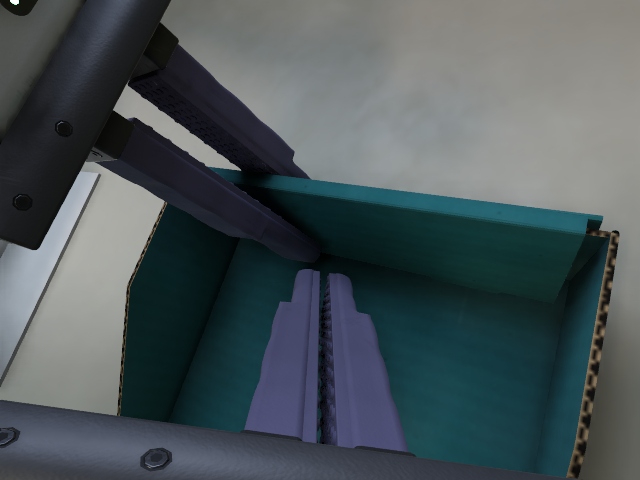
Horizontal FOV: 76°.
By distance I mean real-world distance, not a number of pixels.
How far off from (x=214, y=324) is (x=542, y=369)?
0.601ft

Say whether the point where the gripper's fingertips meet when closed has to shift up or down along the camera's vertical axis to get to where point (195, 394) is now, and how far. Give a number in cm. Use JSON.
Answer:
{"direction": "down", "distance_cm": 6.6}

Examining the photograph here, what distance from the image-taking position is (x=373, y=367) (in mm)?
122

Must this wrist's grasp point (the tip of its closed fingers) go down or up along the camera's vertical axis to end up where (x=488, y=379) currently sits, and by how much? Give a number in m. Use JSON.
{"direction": "down", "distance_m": 0.037}

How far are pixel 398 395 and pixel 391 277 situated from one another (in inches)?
2.37

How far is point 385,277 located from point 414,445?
8.3cm

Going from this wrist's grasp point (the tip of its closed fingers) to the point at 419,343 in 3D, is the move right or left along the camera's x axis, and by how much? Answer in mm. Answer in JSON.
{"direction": "right", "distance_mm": 49}

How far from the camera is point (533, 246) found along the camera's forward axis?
0.152 metres

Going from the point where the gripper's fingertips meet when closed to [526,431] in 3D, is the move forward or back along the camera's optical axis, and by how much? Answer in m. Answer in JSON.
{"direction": "back", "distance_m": 0.030}

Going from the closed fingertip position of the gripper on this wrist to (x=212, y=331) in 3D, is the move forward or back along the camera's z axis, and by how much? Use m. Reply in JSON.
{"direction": "forward", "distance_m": 0.053}

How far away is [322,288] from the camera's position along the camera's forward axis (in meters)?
0.239

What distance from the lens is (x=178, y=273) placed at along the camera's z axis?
0.788ft

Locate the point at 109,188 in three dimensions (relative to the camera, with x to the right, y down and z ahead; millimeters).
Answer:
(-186, -45, 364)

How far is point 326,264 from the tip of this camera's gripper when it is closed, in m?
0.040

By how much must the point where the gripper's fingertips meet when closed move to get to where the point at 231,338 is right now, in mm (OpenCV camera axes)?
(-55, 33, 46)

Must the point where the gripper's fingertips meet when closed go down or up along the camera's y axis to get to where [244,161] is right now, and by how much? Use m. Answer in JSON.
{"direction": "up", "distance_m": 0.065}

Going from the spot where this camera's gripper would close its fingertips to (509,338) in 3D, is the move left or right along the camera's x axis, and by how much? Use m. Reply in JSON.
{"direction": "right", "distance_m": 0.088}

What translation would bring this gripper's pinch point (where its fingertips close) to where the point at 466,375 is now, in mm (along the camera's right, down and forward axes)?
(68, 36, -13)

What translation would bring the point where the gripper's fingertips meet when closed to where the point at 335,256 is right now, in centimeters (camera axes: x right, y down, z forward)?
(0.9, -1.7, 3.7)

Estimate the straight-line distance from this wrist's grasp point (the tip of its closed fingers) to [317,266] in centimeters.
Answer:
4.1
